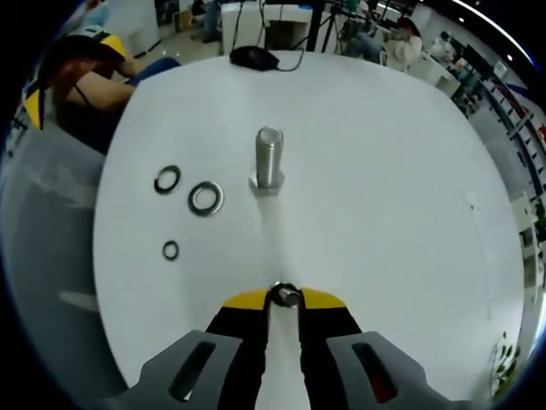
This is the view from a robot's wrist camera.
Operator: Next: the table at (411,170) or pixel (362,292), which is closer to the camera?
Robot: pixel (362,292)
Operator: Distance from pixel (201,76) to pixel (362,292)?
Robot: 41.6cm
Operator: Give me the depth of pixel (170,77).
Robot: 27.5cm
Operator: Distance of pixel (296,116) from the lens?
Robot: 22.6cm
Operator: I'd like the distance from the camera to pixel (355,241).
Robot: 16.1cm
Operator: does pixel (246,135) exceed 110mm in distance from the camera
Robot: yes
